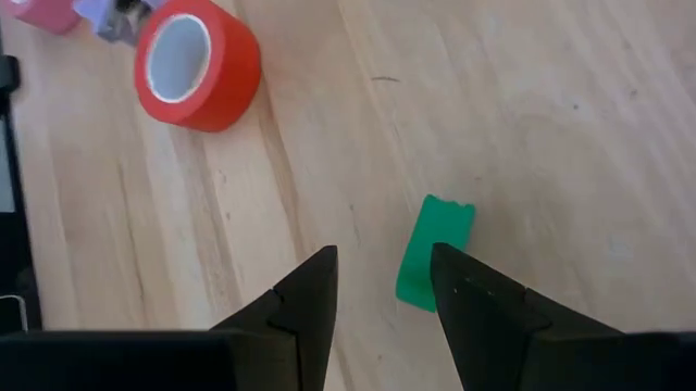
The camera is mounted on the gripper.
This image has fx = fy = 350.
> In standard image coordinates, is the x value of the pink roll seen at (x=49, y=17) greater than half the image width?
No
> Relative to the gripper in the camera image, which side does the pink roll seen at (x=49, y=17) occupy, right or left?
Left
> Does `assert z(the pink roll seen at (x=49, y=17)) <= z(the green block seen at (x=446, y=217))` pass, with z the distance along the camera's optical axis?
No
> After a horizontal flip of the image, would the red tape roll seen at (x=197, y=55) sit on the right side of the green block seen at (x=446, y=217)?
Yes
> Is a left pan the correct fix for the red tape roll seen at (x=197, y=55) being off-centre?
Yes
